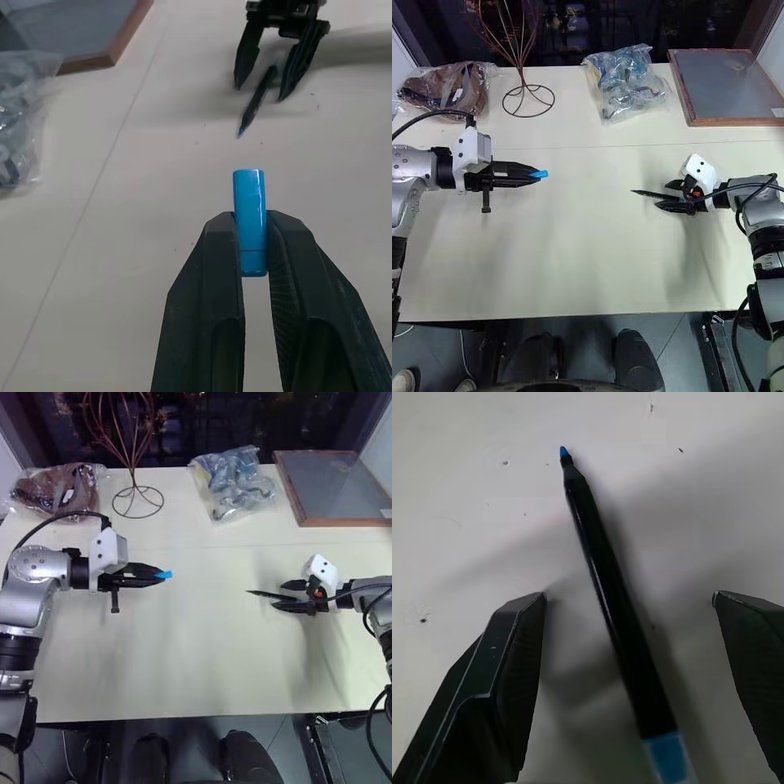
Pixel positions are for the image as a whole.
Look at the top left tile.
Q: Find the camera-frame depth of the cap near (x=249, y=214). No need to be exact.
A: Approx. 95mm.
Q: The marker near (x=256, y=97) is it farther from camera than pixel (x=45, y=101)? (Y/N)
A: N.
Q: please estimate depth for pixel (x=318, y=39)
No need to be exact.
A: Approx. 306mm.
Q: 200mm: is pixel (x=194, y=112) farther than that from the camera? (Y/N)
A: Y.
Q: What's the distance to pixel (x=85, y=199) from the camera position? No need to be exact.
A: Approx. 320mm.
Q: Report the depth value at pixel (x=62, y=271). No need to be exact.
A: Approx. 272mm.
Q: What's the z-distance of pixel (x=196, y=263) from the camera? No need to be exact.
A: Approx. 76mm.
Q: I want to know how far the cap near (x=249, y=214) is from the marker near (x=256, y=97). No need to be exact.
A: Approx. 260mm.
